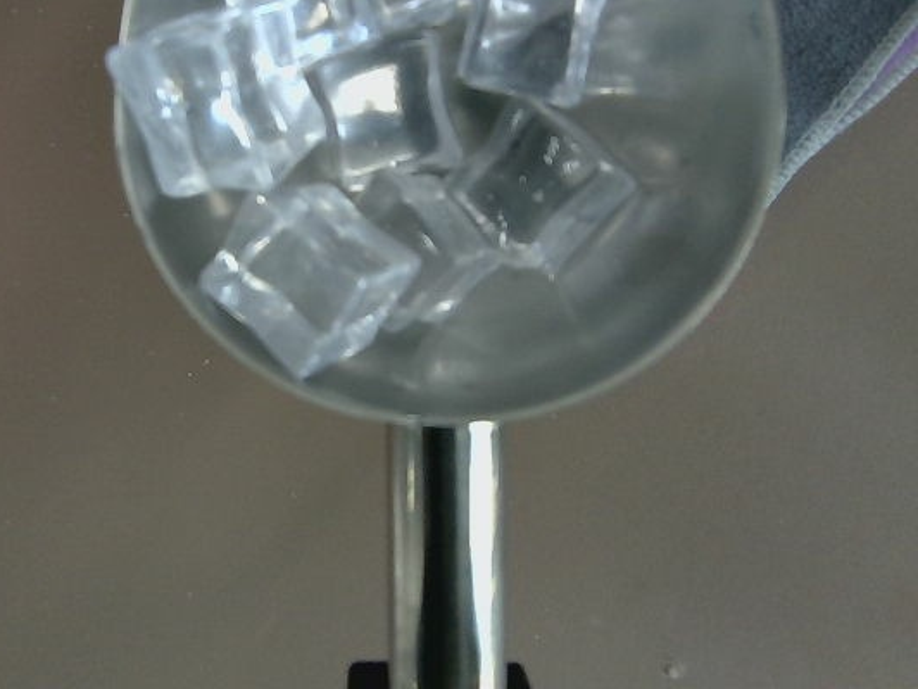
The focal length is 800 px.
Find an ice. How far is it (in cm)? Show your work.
Position in the image: (306, 273)
Edge pixels: (237, 217), (377, 333)
Apparent size = sqrt((377 - 237)^2 + (333 - 217)^2) = 182 px
Real size: about 3.4 cm
Depth = focal length * real size / apparent size = 800 * 3.4 / 182 = 14.9 cm
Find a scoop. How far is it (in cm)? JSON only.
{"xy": [685, 94], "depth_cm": 20.1}
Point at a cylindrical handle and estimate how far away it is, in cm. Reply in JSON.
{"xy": [447, 563], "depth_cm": 11.3}
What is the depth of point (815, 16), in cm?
26.3
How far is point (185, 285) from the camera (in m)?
0.155
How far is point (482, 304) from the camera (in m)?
0.154
